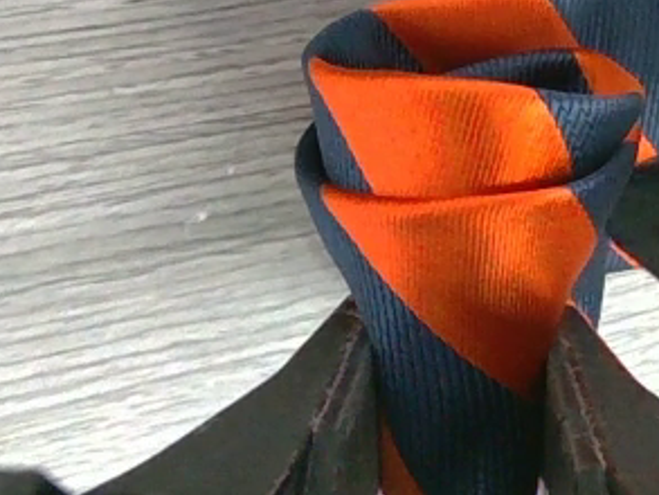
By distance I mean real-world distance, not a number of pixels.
How far would I have to move to get from point (x=174, y=214) to point (x=363, y=109) in a straight line? Tell me briefly.
Approximately 2.4 inches.
How far would I have to move to get from point (x=59, y=181) to point (x=39, y=131) in a straight line? Tell me briefly.
Approximately 0.3 inches.
How far would I have to move to get from point (x=23, y=64) to point (x=165, y=475) in a straight line? Tell me briefly.
Approximately 3.4 inches.
Which of the two, point (x=39, y=131) or point (x=266, y=361), is further from the camera? Answer in a sentence.
Point (x=266, y=361) is more distant.
How far from the camera would you say point (x=363, y=109) is? Tell me briefly.
Depth: 4.4 inches.
Give me the range from the camera to point (x=23, y=64). Answer in a sentence.
The depth is 5.9 inches.
Determine whether point (x=174, y=214) is positioned at a distance of less than 14 inches from the camera. (Y/N)
Y
Can you tell how far point (x=59, y=181) is from the camera? Answer in a sentence.
I'd estimate 6.2 inches.
